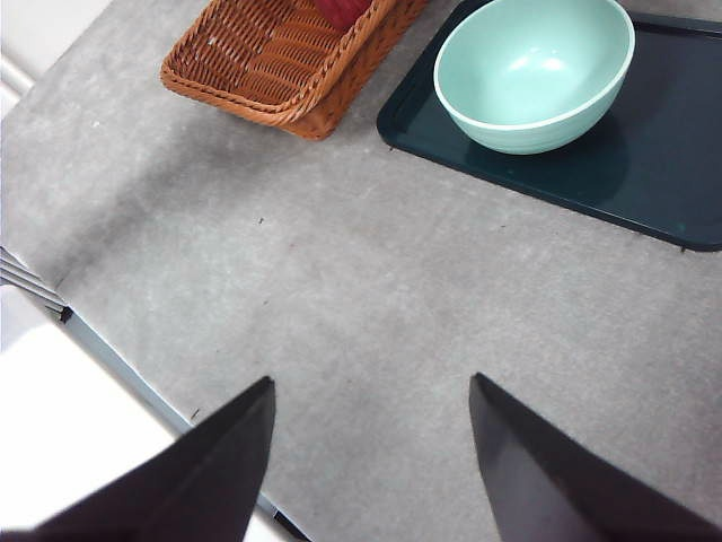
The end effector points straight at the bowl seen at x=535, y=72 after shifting 12.0 centimeters right and 7.1 centimeters up.
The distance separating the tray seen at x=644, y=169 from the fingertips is 27.3 centimeters.
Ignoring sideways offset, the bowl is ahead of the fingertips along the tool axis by 29.3 centimeters.
